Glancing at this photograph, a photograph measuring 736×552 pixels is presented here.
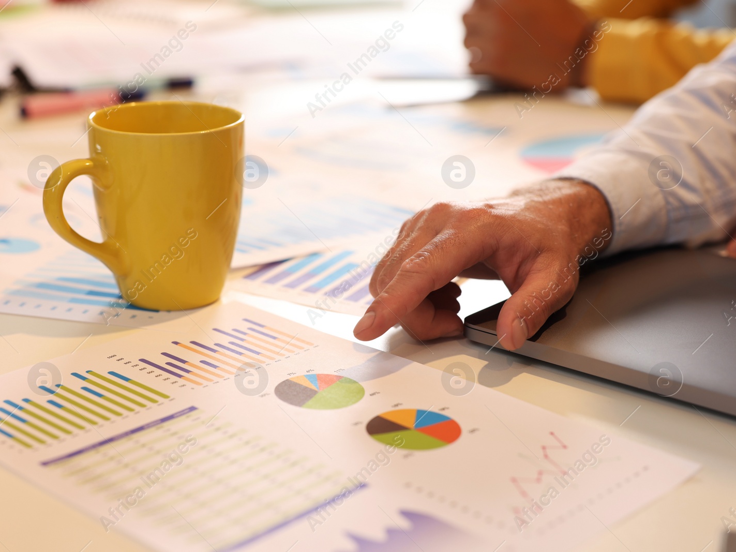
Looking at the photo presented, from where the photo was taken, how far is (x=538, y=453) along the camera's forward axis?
0.42 meters

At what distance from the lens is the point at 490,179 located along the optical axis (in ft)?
2.96

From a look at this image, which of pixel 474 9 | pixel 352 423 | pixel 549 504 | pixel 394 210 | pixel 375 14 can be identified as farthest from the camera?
pixel 375 14

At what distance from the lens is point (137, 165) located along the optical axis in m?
0.53

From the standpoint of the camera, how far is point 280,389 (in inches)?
18.7

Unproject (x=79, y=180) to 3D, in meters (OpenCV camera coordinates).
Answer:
(-0.37, -0.12, 0.89)

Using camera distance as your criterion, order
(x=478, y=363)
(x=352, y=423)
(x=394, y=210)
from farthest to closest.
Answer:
(x=394, y=210) → (x=478, y=363) → (x=352, y=423)

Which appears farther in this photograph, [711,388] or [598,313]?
[598,313]

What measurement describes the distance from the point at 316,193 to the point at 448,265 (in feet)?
1.23

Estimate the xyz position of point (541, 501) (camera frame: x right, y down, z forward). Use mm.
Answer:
(92, 119, 376)

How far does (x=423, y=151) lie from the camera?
3.36 ft

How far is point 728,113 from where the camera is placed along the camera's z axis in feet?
2.66

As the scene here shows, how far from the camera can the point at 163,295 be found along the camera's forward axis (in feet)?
1.88

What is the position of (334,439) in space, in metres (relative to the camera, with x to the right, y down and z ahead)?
(-0.02, 0.10, 0.42)

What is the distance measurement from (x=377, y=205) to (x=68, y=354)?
429mm

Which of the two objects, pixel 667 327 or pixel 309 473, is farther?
pixel 667 327

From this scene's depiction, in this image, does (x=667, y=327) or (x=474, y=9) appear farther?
(x=474, y=9)

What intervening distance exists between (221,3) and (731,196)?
166 centimetres

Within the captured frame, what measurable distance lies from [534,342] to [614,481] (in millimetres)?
141

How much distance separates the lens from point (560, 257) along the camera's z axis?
579mm

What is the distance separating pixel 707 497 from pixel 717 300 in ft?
0.74

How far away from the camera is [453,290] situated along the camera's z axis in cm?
60

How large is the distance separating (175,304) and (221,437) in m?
0.19
